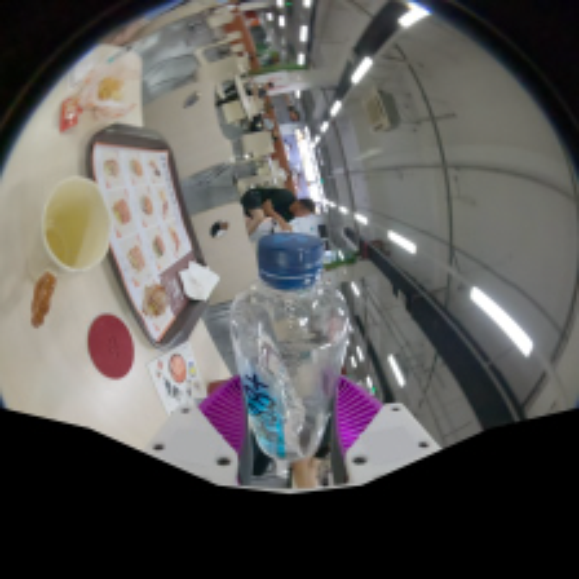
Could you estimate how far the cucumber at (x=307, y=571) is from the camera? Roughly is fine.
I can't spot any cucumber.
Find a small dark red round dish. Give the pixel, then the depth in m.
(x=109, y=342), 0.2 m
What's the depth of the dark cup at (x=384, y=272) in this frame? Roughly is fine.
I can't answer that: there isn't a dark cup in the photo.
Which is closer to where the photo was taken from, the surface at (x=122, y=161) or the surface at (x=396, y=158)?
The surface at (x=122, y=161) is the nearer one.
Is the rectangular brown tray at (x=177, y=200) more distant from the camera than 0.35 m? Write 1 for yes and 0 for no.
1
